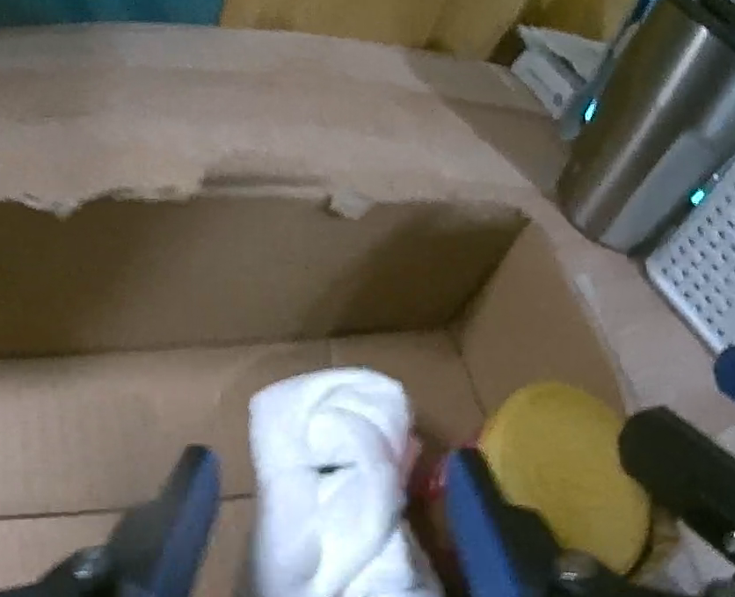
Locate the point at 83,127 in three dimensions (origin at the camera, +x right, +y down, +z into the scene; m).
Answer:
(-0.142, -0.089, 0.239)

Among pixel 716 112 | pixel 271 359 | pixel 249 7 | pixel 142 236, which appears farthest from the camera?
pixel 249 7

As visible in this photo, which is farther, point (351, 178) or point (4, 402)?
point (351, 178)

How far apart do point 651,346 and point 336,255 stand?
8.11 inches

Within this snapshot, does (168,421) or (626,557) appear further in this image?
(168,421)

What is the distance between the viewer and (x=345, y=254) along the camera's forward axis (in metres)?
0.17

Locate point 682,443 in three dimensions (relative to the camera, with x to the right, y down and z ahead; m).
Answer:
(0.071, 0.031, 0.103)

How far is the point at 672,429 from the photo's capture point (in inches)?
4.15

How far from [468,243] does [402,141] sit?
0.15 meters

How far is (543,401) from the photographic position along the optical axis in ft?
0.44

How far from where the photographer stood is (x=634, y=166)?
0.28 metres

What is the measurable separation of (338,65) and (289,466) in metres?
0.30

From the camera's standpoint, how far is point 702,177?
26.4cm

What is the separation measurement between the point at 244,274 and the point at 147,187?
0.138ft

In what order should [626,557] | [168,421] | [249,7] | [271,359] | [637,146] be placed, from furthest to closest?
[249,7] > [637,146] > [271,359] > [168,421] > [626,557]

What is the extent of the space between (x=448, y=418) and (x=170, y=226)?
12.2 centimetres

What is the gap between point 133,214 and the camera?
131 mm

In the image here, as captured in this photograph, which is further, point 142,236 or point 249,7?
point 249,7

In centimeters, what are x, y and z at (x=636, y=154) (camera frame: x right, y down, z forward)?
(15.1, -8.2, 27.1)

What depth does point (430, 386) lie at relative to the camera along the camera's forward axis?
205mm

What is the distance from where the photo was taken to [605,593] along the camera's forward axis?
2.76 inches

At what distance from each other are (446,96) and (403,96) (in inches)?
1.56

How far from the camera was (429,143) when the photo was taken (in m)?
0.32
